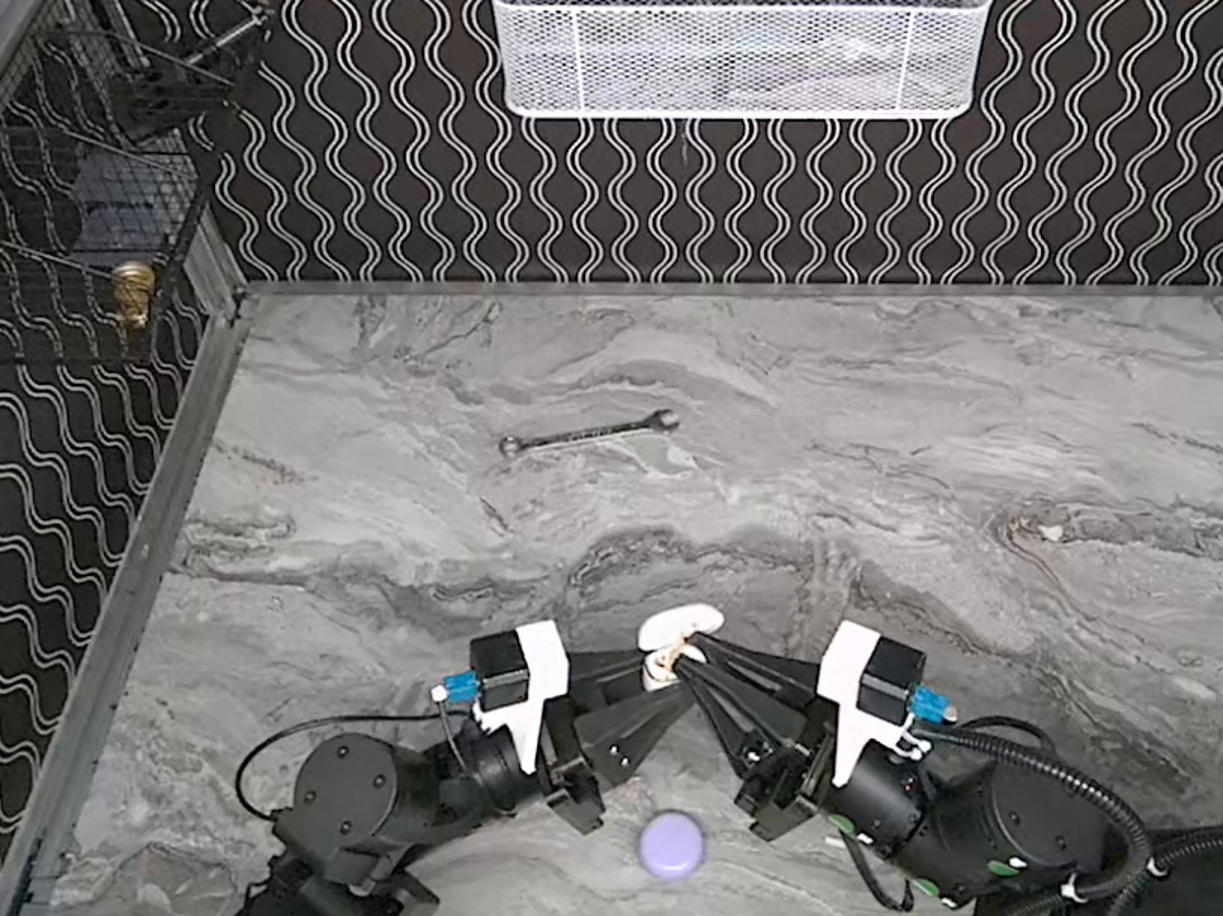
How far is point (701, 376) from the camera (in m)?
1.16
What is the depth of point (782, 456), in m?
1.10
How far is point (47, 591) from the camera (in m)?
0.95
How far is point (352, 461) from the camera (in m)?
1.11
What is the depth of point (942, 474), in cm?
108.1
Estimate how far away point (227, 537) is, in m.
1.03
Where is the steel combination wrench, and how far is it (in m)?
(655, 415), 1.122 m
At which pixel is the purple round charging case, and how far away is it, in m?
(673, 841), 0.853 m
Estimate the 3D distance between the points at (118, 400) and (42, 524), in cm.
16.6
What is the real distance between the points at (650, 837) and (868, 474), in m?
0.40
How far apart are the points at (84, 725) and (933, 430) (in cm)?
81.7
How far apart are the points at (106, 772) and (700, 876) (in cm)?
48.4
